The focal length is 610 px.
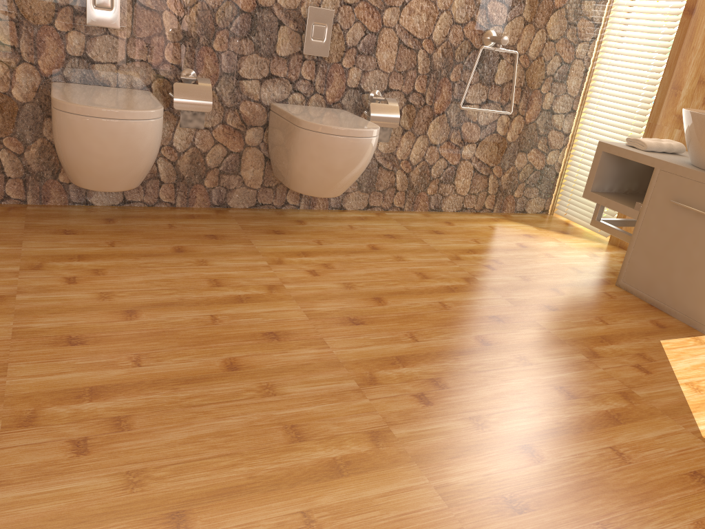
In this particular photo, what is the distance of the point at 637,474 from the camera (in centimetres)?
146

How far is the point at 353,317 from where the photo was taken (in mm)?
2016

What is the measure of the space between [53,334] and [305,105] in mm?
1594

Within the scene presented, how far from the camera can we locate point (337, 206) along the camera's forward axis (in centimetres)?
309

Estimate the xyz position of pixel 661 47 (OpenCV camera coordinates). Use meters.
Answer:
(1.53, -1.07, 3.02)

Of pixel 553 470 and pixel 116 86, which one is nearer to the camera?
pixel 553 470

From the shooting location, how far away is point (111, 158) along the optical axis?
2120mm

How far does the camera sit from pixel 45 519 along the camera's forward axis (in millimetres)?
1082

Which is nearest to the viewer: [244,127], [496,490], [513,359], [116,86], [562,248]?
[496,490]

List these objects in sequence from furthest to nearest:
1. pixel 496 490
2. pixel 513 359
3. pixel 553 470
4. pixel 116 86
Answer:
pixel 116 86 > pixel 513 359 > pixel 553 470 > pixel 496 490

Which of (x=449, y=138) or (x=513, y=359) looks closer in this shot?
(x=513, y=359)

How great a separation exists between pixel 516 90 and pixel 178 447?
2661 mm

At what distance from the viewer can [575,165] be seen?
11.6ft

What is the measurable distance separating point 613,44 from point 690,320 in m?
1.68

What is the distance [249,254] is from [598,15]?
233 centimetres

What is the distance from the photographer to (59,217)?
2.45 metres

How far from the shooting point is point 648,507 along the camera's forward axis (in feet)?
4.45

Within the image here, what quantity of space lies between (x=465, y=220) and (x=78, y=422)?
2.40 m

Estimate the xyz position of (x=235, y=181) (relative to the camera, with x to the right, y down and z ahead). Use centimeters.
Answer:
(-54, -38, 282)

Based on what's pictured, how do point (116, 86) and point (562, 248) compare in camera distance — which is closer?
point (116, 86)

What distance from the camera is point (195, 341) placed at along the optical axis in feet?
5.65

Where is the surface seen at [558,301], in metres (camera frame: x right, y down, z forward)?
(0.82, 0.15, 2.42)

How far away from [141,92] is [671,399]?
2.19m
